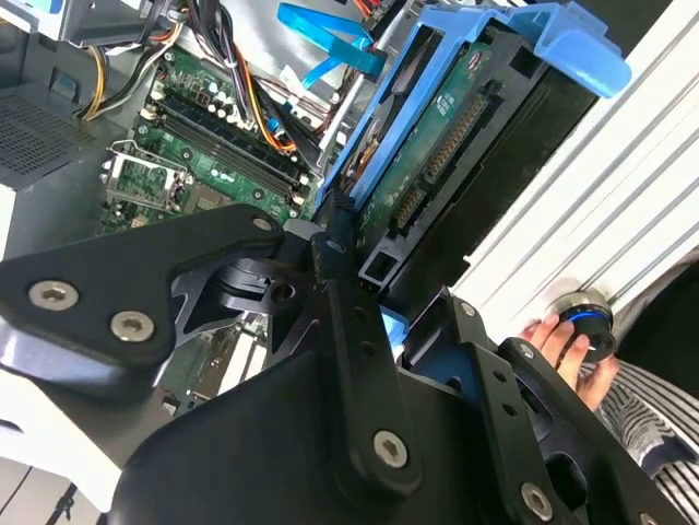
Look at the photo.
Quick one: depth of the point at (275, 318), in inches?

approx. 4.4 in

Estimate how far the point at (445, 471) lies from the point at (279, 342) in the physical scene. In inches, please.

approx. 2.0 in

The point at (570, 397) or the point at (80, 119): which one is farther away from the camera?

the point at (80, 119)

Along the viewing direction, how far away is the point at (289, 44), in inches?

approx. 14.6 in

